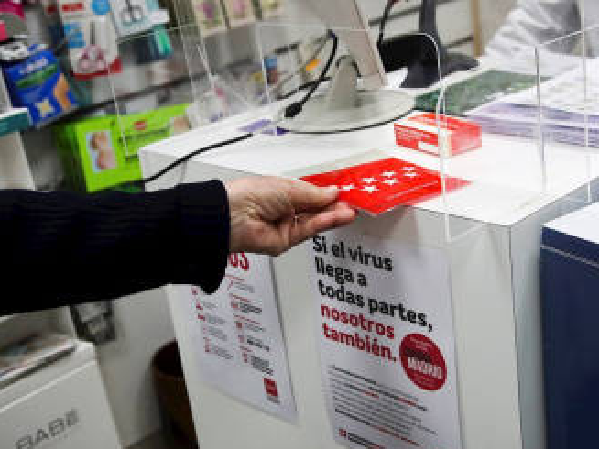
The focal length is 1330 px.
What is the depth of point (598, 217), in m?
1.686
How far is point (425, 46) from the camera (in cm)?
219.8
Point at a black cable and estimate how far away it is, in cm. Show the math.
Location: (196, 154)
Opposite edges: (141, 182), (250, 132)
Span in pixels = √((250 − 141)² + (182 − 132)²) = 120 px
Physical span ≈ 18.5 cm
Distance from the camera = focal length × physical span / span in pixels = 1330 × 18.5 / 120 = 205.0 cm
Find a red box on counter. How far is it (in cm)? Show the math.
Location: (429, 134)
Opposite edges: (396, 131), (480, 138)
Span in pixels = √((480 − 396)² + (138 − 131)²) = 84 px
Physical span ≈ 12.2 cm
Distance from the camera = focal length × physical span / span in pixels = 1330 × 12.2 / 84 = 193.2 cm
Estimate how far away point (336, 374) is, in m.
1.944
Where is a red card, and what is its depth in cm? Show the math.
Location: (385, 184)
Opposite edges: (301, 178), (468, 182)
Span in pixels = √((468 − 301)² + (182 − 178)²) = 167 px
Physical span ≈ 22.4 cm
Distance from the camera = focal length × physical span / span in pixels = 1330 × 22.4 / 167 = 178.4 cm
